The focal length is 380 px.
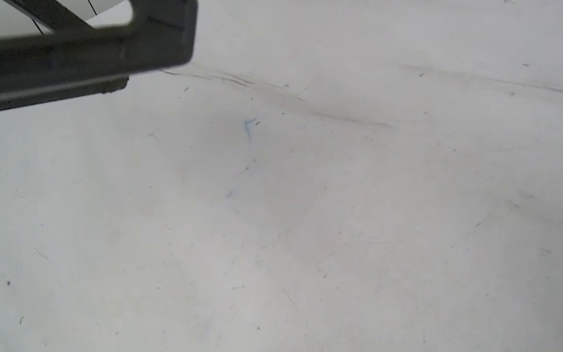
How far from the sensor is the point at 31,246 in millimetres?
215

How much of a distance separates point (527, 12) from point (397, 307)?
0.650ft

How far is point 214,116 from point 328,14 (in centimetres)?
11.6

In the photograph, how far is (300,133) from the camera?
0.232 m

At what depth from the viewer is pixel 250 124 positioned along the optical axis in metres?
0.244

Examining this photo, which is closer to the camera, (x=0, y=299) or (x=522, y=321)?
(x=522, y=321)

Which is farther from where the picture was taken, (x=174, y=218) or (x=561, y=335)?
(x=174, y=218)

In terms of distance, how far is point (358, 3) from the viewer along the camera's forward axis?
0.304 metres

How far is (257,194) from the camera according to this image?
207 millimetres

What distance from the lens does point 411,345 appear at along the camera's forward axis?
0.145 meters

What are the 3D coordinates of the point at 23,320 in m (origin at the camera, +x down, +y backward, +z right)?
(0.070, -0.183, -0.134)

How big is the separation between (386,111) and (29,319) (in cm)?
21.9

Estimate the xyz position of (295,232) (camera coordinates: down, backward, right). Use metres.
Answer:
(0.027, -0.187, 0.006)

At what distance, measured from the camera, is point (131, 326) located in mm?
170

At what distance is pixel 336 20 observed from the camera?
0.976 feet

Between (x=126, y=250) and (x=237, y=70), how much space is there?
14.5cm

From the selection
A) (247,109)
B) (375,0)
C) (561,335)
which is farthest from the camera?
(375,0)

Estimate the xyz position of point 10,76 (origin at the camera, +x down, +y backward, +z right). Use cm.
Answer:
(-1.8, -7.5, -5.3)

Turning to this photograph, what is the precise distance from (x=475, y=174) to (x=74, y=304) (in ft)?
0.676

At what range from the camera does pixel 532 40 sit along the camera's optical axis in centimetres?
24.2

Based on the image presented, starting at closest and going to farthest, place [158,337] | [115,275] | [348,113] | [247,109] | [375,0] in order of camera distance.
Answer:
[158,337], [115,275], [348,113], [247,109], [375,0]

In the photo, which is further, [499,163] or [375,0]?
[375,0]

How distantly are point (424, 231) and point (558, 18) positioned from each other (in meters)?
0.159
